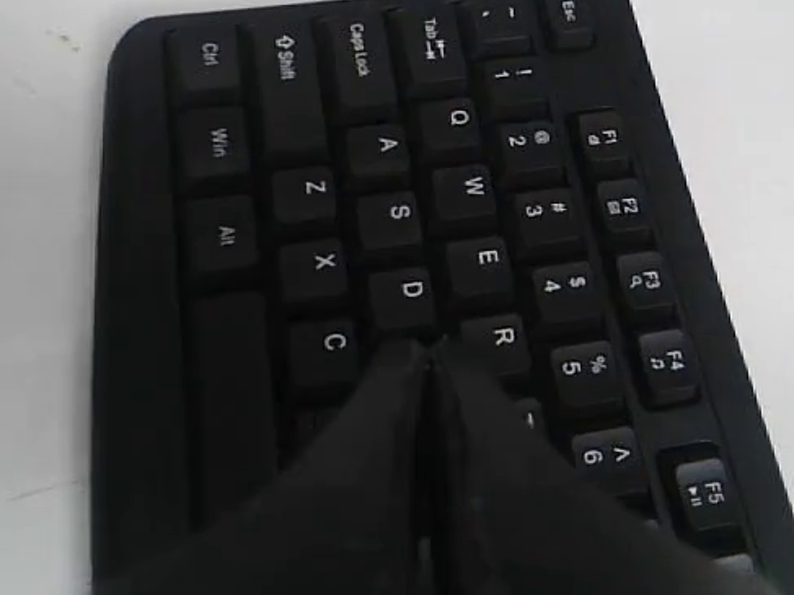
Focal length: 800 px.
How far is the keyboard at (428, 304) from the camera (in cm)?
18.8
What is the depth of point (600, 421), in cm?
17.9
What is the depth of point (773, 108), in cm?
23.9
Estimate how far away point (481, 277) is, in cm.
18.7
